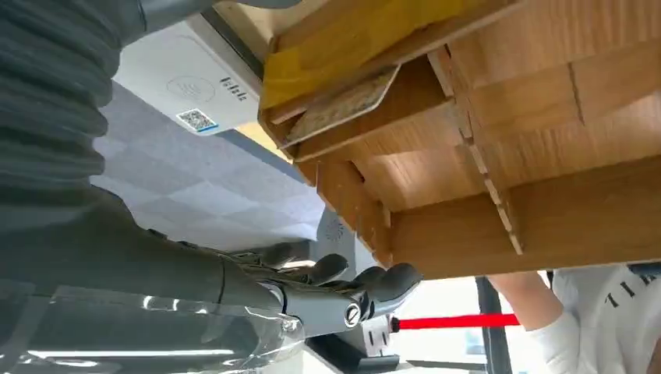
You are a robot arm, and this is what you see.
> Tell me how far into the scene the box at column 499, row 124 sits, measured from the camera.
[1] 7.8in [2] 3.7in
1
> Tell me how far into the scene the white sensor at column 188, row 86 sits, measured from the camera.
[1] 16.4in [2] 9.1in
2
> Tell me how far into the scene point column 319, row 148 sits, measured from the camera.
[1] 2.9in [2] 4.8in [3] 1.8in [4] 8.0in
4
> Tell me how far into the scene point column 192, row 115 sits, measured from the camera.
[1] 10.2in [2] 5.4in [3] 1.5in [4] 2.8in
1
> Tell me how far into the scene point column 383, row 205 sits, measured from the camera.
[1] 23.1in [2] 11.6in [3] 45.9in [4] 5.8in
2
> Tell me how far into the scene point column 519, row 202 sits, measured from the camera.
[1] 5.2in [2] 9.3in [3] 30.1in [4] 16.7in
2
